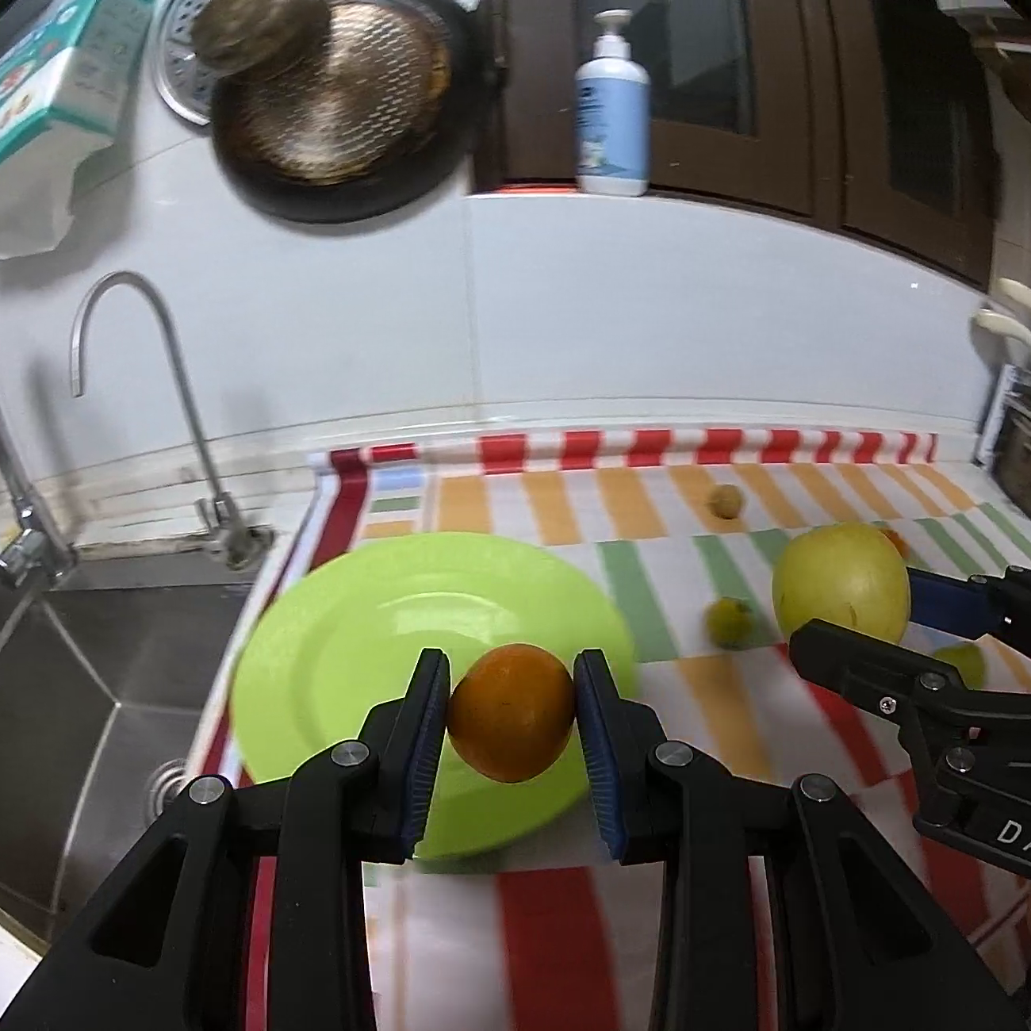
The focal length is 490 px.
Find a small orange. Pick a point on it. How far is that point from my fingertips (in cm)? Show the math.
Where the fingertips would meet: at (510, 666), depth ≈ 13.1 cm
Small orange: at (509, 718), depth ≈ 10.6 cm
Ahead = object depth − fingertip depth = 10.6 − 13.1 = -2.5 cm
Right of the fingertips ≈ 0.0 cm
Down from the fingertips ≈ 0.6 cm
Straight-line distance = √(ahead² + right² + down²) = √((-2.5)² + 0.0² + 0.6²) = 2.6 cm
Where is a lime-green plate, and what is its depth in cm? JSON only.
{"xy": [333, 649], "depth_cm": 27.4}
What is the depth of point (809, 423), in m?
0.44
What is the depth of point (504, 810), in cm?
18.7
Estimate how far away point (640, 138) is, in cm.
29.5
